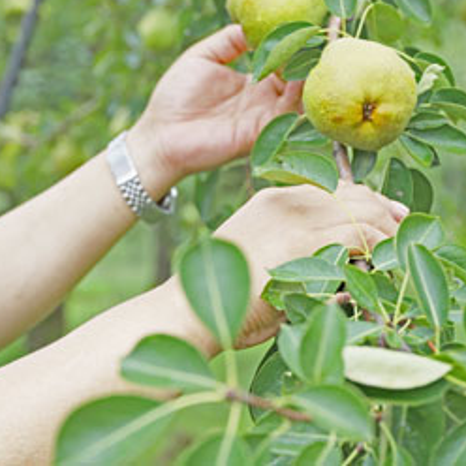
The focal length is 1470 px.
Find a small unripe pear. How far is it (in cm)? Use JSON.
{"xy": [359, 93], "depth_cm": 87.0}
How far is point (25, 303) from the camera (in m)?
1.283
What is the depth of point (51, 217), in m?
1.250
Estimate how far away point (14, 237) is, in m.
1.274
